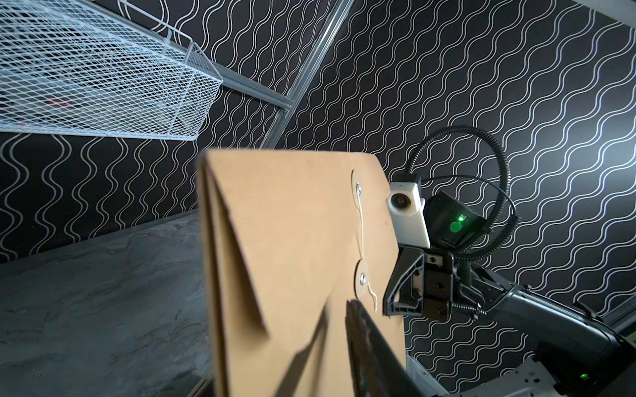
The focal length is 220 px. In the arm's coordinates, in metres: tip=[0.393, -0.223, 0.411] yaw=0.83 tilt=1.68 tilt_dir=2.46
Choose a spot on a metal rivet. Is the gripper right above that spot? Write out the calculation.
Metal rivet: at (358, 188)
Going straight down, the gripper lands at: (313, 313)
Offset right in the picture ≈ 0.019 m
Offset up in the picture ≈ 0.090 m
Picture right, in the arm's axes = (cos(yaw), sin(yaw)) = (cos(0.83), sin(0.83)) = (0.675, 0.738)
Picture up, in the arm's axes = (-sin(yaw), cos(yaw)) = (-0.738, 0.675)
Move = offset right × picture right + offset up × picture up = 0.019 × (0.675, 0.738) + 0.090 × (-0.738, 0.675) = (-0.054, 0.075) m
Goal = tip + move = (0.393, -0.223) + (-0.054, 0.075) = (0.339, -0.148) m
Distance to move = √((-0.054)² + 0.075²) = 0.092 m
Lined up (within 0.02 m)? 0.092 ≥ 0.02, so no
